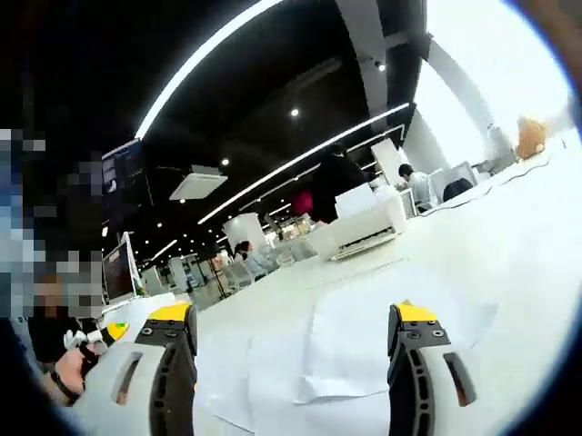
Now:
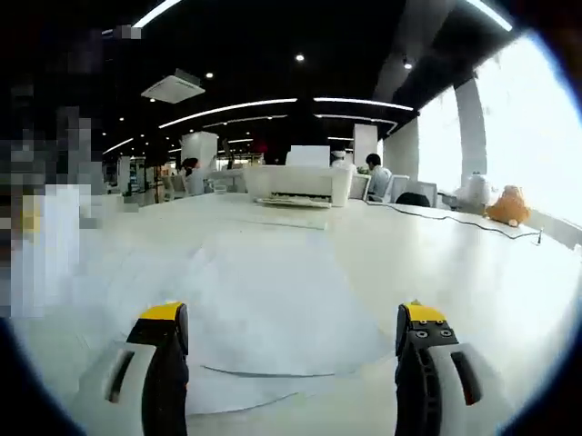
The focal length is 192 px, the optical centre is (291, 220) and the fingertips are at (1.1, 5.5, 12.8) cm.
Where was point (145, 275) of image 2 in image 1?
[278, 355]
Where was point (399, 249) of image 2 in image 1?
[470, 241]
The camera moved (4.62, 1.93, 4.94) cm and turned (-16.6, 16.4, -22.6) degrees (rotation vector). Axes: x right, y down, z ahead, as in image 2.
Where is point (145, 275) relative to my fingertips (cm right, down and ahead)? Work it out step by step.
Match in image 1: (278, 355)
Lens distortion: too large to triangulate
Estimated depth ≈ 18.3 cm
Right of the camera ≈ -18.6 cm
Down from the camera ≈ 7.0 cm
From the fingertips = (right, down, depth) - fingertips = (-18.6, 7.0, 18.3) - (1.1, 5.5, 12.8) = (-19.7, 1.5, 5.5) cm
Would the fingertips close on that exact spot? no
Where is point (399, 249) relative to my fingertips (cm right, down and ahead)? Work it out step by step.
Match in image 1: (470, 241)
Lens distortion: too large to triangulate
Estimated depth ≈ 30.3 cm
Right of the camera ≈ 19.4 cm
Down from the camera ≈ 5.1 cm
From the fingertips = (right, down, depth) - fingertips = (19.4, 5.1, 30.3) - (1.1, 5.5, 12.8) = (18.3, -0.4, 17.5) cm
Would the fingertips close on that exact spot? no
